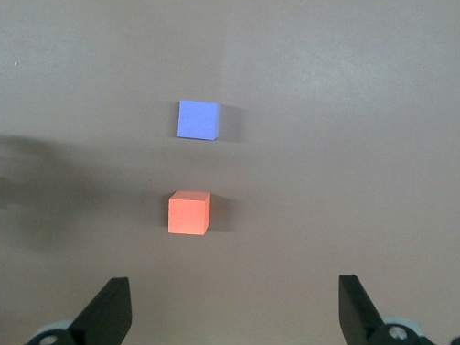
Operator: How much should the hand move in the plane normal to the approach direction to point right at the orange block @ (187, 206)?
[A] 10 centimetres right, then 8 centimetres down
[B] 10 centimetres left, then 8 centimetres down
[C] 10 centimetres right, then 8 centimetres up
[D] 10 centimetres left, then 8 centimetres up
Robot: B
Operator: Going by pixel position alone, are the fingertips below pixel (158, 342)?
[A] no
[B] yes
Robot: A
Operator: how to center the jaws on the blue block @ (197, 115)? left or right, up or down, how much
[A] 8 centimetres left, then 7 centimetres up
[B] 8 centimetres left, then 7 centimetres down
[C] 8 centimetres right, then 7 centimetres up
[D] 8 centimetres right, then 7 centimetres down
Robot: A
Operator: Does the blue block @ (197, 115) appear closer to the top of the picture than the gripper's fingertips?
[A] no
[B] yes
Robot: B
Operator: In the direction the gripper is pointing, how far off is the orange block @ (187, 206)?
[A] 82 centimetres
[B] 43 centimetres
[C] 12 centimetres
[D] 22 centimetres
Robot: B
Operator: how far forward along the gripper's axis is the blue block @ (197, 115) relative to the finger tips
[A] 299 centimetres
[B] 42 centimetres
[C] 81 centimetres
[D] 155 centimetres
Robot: B
